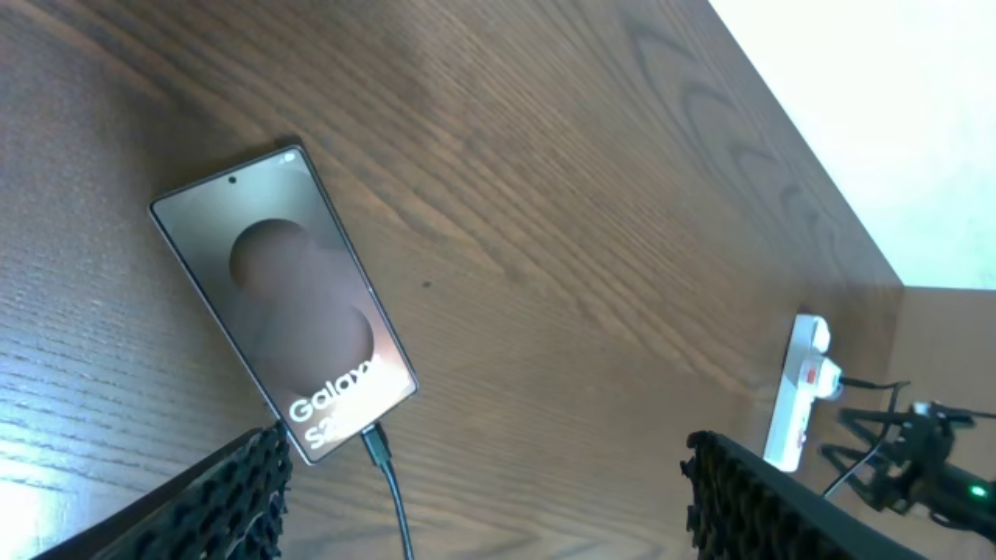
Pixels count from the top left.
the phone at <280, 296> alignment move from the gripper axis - left 116 mm, down 52 mm
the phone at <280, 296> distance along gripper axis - 164 mm
